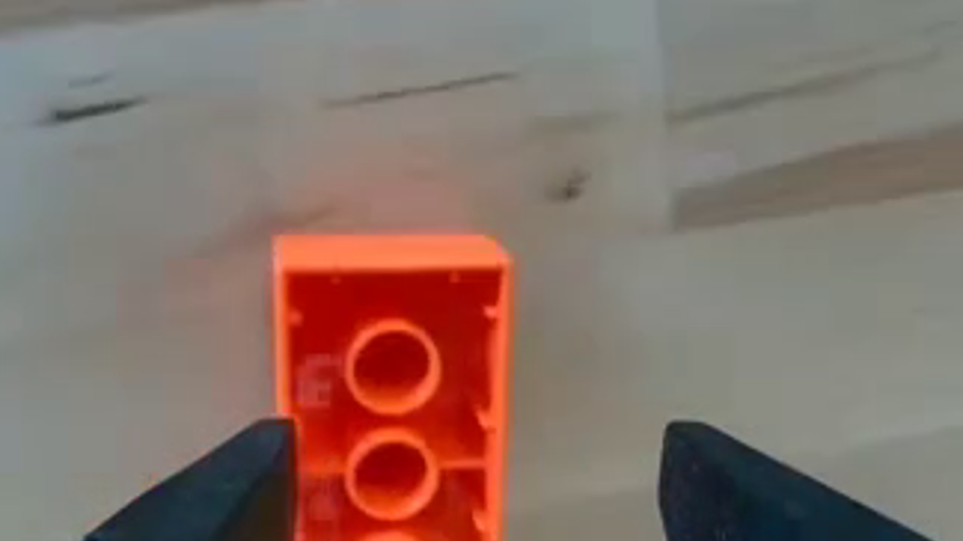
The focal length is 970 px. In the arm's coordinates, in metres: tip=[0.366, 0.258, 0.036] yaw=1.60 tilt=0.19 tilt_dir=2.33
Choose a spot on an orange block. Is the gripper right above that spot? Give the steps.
Orange block: pixel (390, 298)
Where the gripper would land: (465, 418)
Error right in the image ≈ -0.010 m
Error up in the image ≈ 0.015 m
Image right, in the arm's axes = (cos(yaw), sin(yaw)) = (cos(1.60), sin(1.60)) = (-0.029, 1.000)
Image up, in the arm's axes = (-sin(yaw), cos(yaw)) = (-1.000, -0.029)
Move = error right · image right + error up · image up = -0.010 · (-0.029, 1.000) + 0.015 · (-1.000, -0.029) = (-0.015, -0.010) m
Target = tip + move = (0.366, 0.258) + (-0.015, -0.010) = (0.351, 0.248) m
Length of the move = √((-0.015)² + (-0.010)²) = 0.018 m
Lined up (within 0.02 m)? 0.018 < 0.02, so yes
